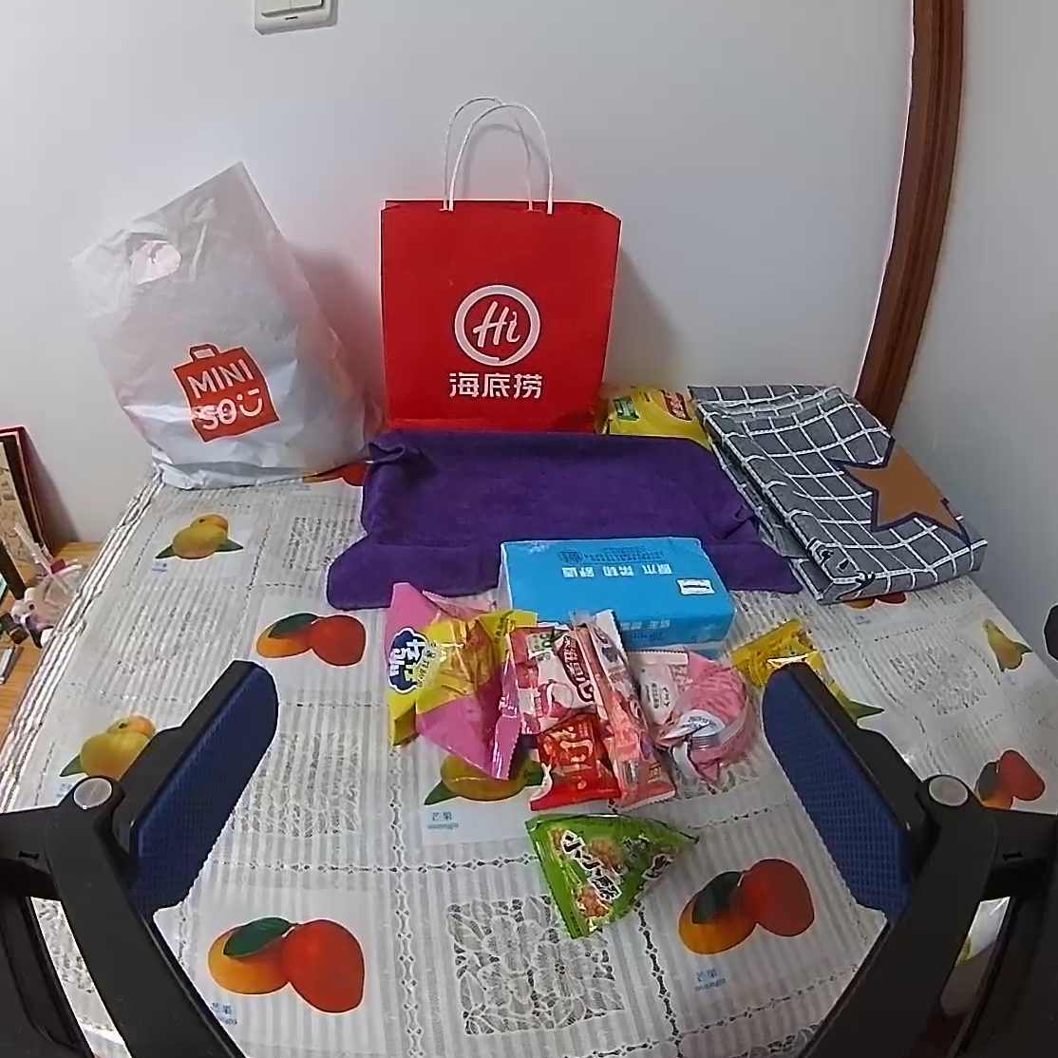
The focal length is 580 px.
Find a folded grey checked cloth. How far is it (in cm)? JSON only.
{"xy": [837, 487], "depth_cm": 58.5}
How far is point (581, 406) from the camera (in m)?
0.614
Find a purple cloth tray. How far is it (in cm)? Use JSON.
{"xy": [552, 497], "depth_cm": 57.7}
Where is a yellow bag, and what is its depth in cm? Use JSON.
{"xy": [647, 411], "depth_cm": 66.6}
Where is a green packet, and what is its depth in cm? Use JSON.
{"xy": [604, 862], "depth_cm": 24.5}
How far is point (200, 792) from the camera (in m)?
0.073
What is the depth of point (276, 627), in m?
0.407
